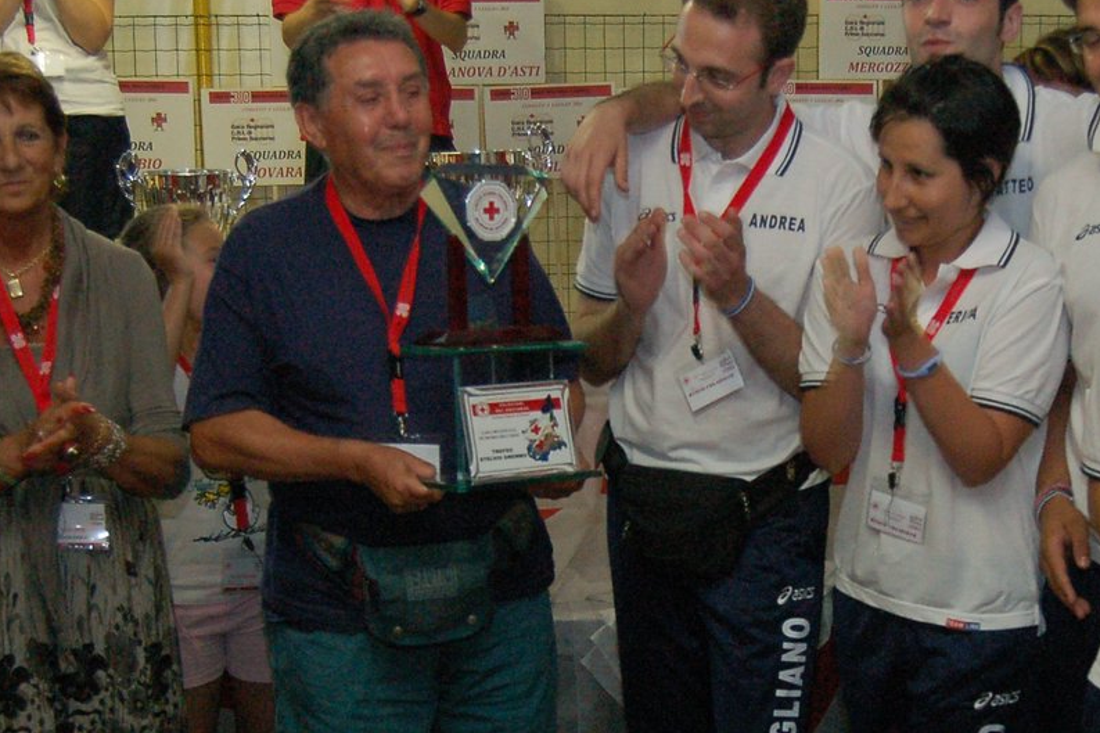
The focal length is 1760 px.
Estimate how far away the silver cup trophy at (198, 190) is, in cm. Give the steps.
Opposite edges: (122, 189), (260, 191)
Physical size ≈ 31.2 cm
Size in pixels = √((260 − 122)² + (191 − 189)²) = 138 px
Distance from the camera = focal length × physical size ÷ size in pixels = 1760 × 31.2 ÷ 138 = 397.9 cm
